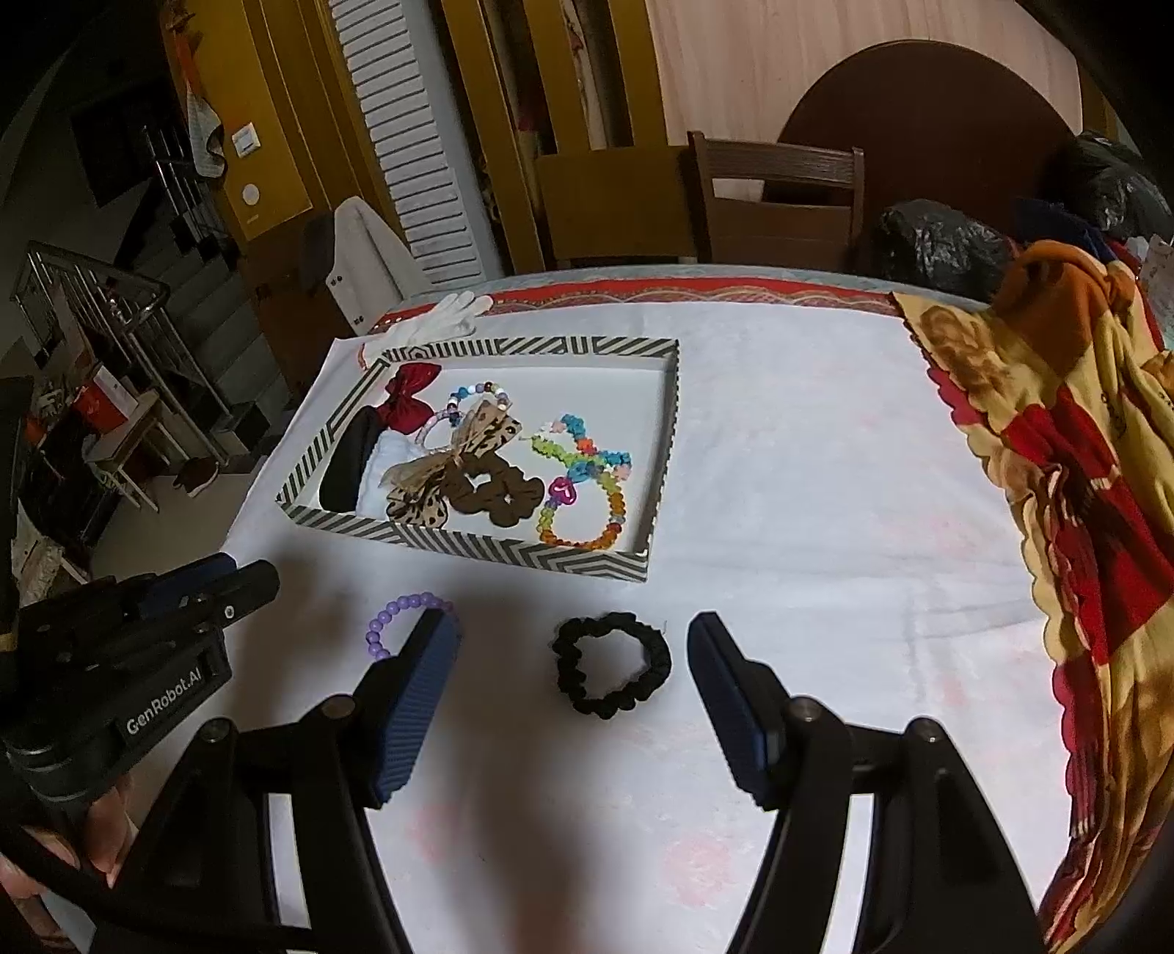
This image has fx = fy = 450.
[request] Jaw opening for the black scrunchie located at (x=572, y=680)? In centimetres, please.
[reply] around 6.5 cm
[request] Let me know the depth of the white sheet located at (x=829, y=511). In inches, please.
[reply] around 11.3 in
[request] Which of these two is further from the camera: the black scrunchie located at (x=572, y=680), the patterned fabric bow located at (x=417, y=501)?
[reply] the patterned fabric bow
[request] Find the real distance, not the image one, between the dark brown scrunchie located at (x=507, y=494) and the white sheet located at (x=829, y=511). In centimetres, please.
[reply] around 23.7 cm
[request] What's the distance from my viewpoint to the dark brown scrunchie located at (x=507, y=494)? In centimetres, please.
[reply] around 32.4 cm
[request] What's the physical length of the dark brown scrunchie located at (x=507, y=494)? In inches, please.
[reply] around 3.0 in
